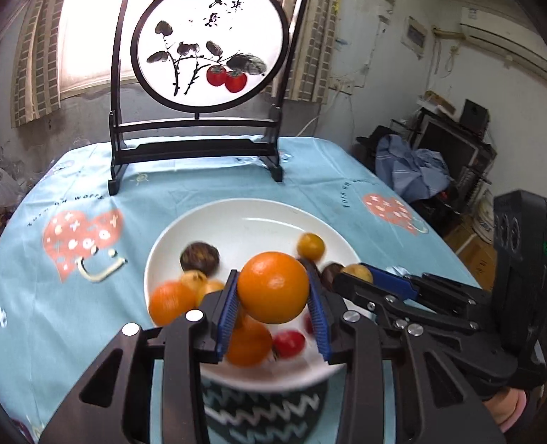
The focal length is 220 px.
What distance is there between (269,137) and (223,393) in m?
0.48

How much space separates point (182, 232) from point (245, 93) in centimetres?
28.7

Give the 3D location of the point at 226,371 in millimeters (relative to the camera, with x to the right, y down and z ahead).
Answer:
(-40, 129, 152)

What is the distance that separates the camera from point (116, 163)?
1.084 feet

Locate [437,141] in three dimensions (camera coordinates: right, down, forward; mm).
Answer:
(1104, -538, 1080)

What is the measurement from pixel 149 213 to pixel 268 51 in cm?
35.4

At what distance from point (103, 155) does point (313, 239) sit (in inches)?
21.43

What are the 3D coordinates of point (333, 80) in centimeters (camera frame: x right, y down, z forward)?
(33.8, -79.1, 99.9)

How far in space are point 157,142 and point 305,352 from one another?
1.455 feet

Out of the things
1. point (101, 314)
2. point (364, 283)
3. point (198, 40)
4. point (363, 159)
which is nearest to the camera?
point (364, 283)

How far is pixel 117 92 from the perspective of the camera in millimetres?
272

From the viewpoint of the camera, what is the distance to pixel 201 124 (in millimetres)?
386

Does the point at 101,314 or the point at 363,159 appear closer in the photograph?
the point at 101,314

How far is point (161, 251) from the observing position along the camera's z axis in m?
0.23

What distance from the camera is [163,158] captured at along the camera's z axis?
1.306ft

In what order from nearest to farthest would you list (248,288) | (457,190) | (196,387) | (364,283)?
(196,387) → (248,288) → (364,283) → (457,190)

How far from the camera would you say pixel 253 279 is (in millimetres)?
98

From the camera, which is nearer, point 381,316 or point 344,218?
point 381,316

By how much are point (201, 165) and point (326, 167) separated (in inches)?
12.05

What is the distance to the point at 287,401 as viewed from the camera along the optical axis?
0.15 metres

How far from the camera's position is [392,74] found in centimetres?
103.9

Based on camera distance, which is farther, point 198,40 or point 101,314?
point 198,40

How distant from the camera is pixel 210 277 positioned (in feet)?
0.79
